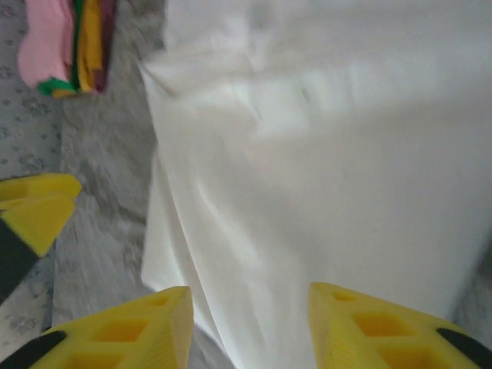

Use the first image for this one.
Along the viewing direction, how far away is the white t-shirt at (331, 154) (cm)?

18.4

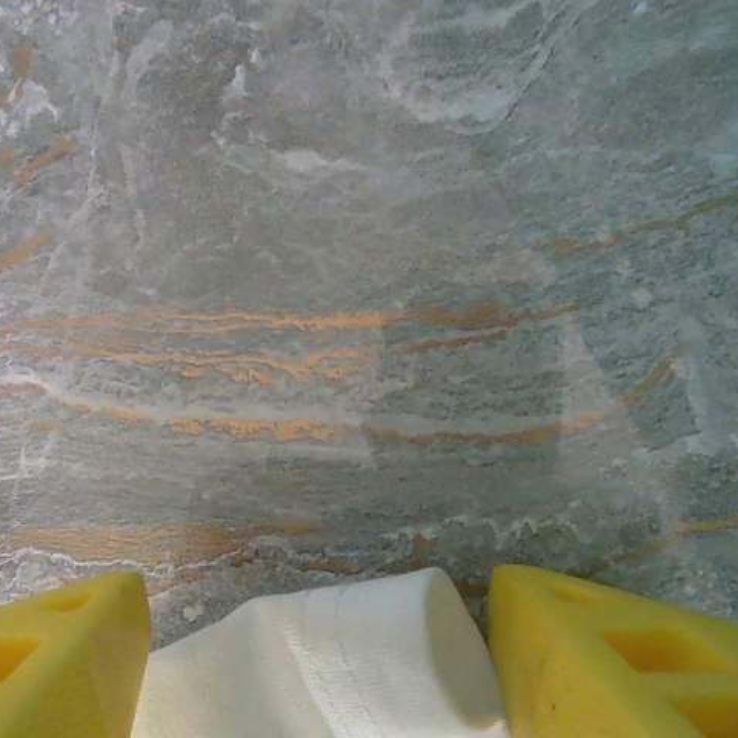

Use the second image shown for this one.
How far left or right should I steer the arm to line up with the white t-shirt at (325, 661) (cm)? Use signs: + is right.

0.1

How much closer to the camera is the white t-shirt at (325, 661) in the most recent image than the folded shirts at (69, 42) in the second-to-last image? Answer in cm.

31.1

